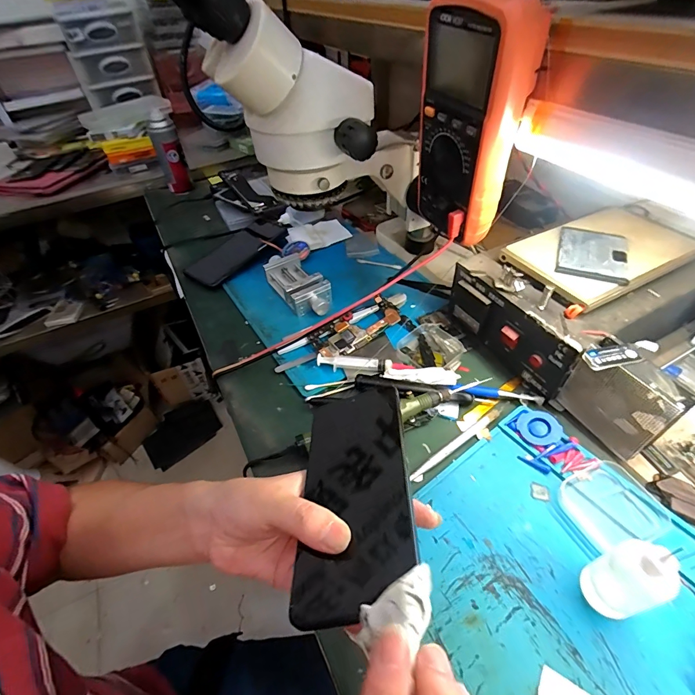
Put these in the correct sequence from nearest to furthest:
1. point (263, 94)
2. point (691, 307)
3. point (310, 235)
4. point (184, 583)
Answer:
point (263, 94)
point (691, 307)
point (310, 235)
point (184, 583)

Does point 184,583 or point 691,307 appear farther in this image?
point 184,583

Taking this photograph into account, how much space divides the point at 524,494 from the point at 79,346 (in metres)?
1.657

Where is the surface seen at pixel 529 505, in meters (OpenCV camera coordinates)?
(0.156, 0.135, 0.322)

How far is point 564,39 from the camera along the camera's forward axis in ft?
0.830

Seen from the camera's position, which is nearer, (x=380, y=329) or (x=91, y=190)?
(x=380, y=329)

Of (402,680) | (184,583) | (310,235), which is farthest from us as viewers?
(184,583)

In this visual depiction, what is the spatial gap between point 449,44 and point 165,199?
27.13 inches

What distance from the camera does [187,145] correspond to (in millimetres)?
925

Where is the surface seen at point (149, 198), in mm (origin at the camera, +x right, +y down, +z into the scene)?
(-423, -318, 805)

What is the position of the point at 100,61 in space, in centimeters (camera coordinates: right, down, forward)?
(-58.1, -67.2, 88.5)

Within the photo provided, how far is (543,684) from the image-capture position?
0.243 meters

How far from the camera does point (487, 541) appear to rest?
0.996 ft

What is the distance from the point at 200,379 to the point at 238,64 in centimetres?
112.7

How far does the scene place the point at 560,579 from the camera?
11.14 inches

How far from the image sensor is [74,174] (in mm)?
788

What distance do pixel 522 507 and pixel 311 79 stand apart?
16.08 inches

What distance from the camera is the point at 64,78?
961 mm

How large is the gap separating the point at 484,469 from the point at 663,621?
0.487ft

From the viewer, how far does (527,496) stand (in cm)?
32.7

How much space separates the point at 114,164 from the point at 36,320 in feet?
1.356

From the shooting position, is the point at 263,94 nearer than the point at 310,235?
Yes

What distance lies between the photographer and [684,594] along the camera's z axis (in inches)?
10.74
